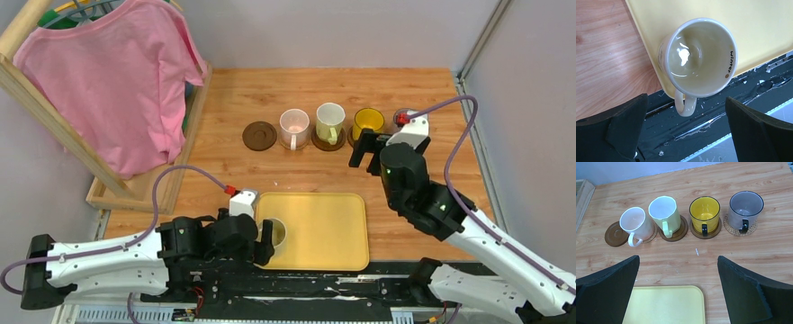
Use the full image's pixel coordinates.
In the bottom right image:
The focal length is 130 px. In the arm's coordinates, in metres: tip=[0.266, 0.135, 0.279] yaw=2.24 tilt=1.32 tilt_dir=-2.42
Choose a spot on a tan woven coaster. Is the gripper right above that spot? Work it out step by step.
Tan woven coaster: at (732, 229)
Going straight down, the gripper lands at: (697, 287)
Offset right in the picture: about 0.125 m
Offset up in the picture: about 0.180 m
Picture right, in the arm's axes = (cos(yaw), sin(yaw)) = (cos(2.24), sin(2.24)) = (-0.620, 0.784)
Picture up, in the arm's axes = (-sin(yaw), cos(yaw)) = (-0.784, -0.620)
Move = offset right * picture right + offset up * picture up = 0.125 * (-0.620, 0.784) + 0.180 * (-0.784, -0.620) = (-0.219, -0.014) m
Goal = tip + move = (0.266, 0.135) + (-0.219, -0.014) = (0.047, 0.121) m
Distance to move = sqrt((-0.219)^2 + (-0.014)^2) = 0.219 m
Lined up (within 0.02 m)? 0.219 >= 0.02, so no
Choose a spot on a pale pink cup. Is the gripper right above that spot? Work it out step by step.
Pale pink cup: at (634, 224)
Going straight down, the gripper lands at: (697, 287)
Offset right in the picture: about -0.214 m
Offset up in the picture: about 0.215 m
Picture right, in the arm's axes = (cos(yaw), sin(yaw)) = (cos(2.24), sin(2.24)) = (-0.620, 0.784)
Picture up, in the arm's axes = (-sin(yaw), cos(yaw)) = (-0.784, -0.620)
Move = offset right * picture right + offset up * picture up = -0.214 * (-0.620, 0.784) + 0.215 * (-0.784, -0.620) = (-0.036, -0.301) m
Goal = tip + move = (0.266, 0.135) + (-0.036, -0.301) = (0.230, -0.166) m
Distance to move = sqrt((-0.036)^2 + (-0.301)^2) = 0.303 m
Lined up (within 0.02 m)? 0.303 >= 0.02, so no
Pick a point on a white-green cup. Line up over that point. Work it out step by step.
White-green cup: at (663, 212)
Going straight down, the gripper lands at: (697, 287)
Offset right in the picture: about -0.090 m
Offset up in the picture: about 0.218 m
Picture right, in the arm's axes = (cos(yaw), sin(yaw)) = (cos(2.24), sin(2.24)) = (-0.620, 0.784)
Picture up, in the arm's axes = (-sin(yaw), cos(yaw)) = (-0.784, -0.620)
Move = offset right * picture right + offset up * picture up = -0.090 * (-0.620, 0.784) + 0.218 * (-0.784, -0.620) = (-0.115, -0.206) m
Goal = tip + move = (0.266, 0.135) + (-0.115, -0.206) = (0.151, -0.071) m
Distance to move = sqrt((-0.115)^2 + (-0.206)^2) = 0.236 m
Already lined up (within 0.02 m)? 0.236 >= 0.02, so no
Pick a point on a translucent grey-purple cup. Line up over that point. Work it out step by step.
Translucent grey-purple cup: at (745, 206)
Going straight down, the gripper lands at: (697, 287)
Offset right in the picture: about 0.168 m
Offset up in the picture: about 0.242 m
Picture right, in the arm's axes = (cos(yaw), sin(yaw)) = (cos(2.24), sin(2.24)) = (-0.620, 0.784)
Picture up, in the arm's axes = (-sin(yaw), cos(yaw)) = (-0.784, -0.620)
Move = offset right * picture right + offset up * picture up = 0.168 * (-0.620, 0.784) + 0.242 * (-0.784, -0.620) = (-0.294, -0.018) m
Goal = tip + move = (0.266, 0.135) + (-0.294, -0.018) = (-0.028, 0.117) m
Distance to move = sqrt((-0.294)^2 + (-0.018)^2) = 0.295 m
Already lined up (within 0.02 m)? 0.295 >= 0.02, so no
